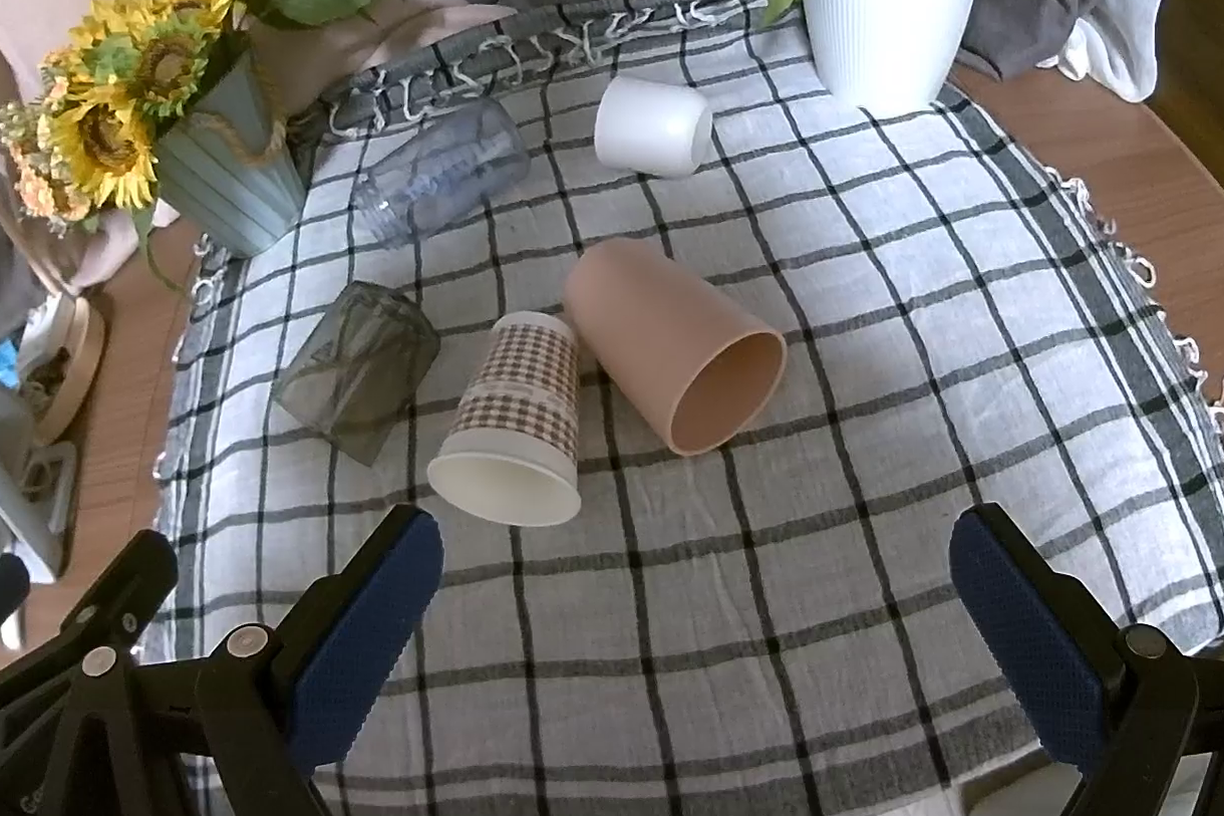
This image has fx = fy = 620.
Of the white plant pot at pixel x=891, y=12 and the checked paper cup at pixel x=516, y=411, which lies nearer to the camera?

checked paper cup

Is the pink cup at pixel x=674, y=358 or is the sunflower pot at pixel x=230, y=174 the farther one from the camera?

sunflower pot

How far does the camera sit from the smoky square cup at pixel x=357, y=372 in mm?

304

What is the depth value of the white cup at pixel x=654, y=124 in mm?

388

What length does the checked paper cup at pixel x=516, y=411 have in mm?

107

